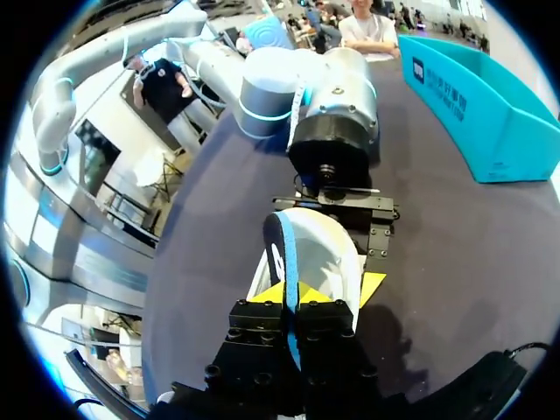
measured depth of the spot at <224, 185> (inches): 14.1
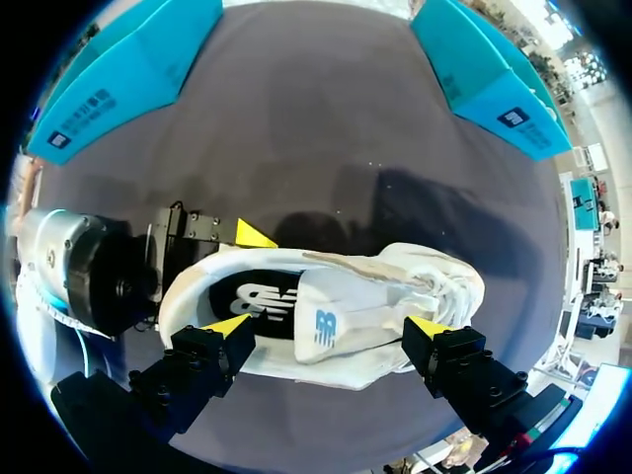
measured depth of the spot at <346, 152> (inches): 8.2
